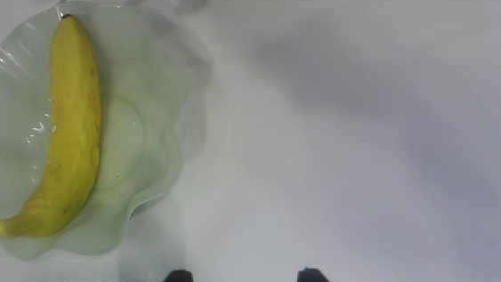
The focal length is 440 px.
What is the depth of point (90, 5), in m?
0.368
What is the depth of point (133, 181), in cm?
38.0
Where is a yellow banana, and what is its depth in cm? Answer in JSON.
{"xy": [61, 193], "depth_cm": 34.9}
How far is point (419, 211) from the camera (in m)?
0.311
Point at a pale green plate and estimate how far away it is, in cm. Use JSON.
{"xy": [4, 124], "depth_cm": 39.7}
